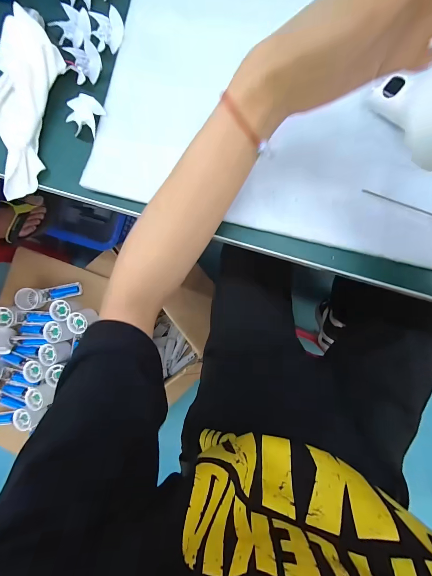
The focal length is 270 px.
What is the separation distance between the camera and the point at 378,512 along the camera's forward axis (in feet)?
0.71

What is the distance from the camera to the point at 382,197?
0.789 ft

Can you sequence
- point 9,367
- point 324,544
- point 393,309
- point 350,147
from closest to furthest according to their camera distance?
point 324,544, point 350,147, point 393,309, point 9,367

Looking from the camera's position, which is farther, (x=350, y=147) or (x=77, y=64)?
(x=77, y=64)

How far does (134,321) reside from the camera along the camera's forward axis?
232 mm

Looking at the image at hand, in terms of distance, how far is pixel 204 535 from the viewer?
0.18 metres

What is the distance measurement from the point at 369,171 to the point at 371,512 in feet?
0.95

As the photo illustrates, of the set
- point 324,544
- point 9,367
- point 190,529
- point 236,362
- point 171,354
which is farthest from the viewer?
point 171,354

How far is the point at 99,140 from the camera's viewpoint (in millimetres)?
278

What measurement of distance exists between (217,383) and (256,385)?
2.73 inches

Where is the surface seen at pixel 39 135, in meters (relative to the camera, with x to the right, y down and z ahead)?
(-0.189, -0.163, 0.285)

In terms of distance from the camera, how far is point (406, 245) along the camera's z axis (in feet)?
0.78

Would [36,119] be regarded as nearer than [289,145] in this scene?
No

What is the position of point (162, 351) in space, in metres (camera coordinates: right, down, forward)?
(-0.190, 0.227, 0.951)

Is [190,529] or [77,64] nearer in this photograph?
[190,529]

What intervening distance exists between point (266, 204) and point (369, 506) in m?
0.28

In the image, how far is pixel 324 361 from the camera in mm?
450

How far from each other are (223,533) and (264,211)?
10.18 inches

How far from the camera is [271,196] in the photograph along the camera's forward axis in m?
0.26

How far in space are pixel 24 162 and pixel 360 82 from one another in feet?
1.05

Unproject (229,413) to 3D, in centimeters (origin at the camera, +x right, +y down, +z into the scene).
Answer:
(2.2, 21.5, 45.4)

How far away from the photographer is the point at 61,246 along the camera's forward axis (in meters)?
0.98

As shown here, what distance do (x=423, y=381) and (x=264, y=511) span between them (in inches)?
12.91
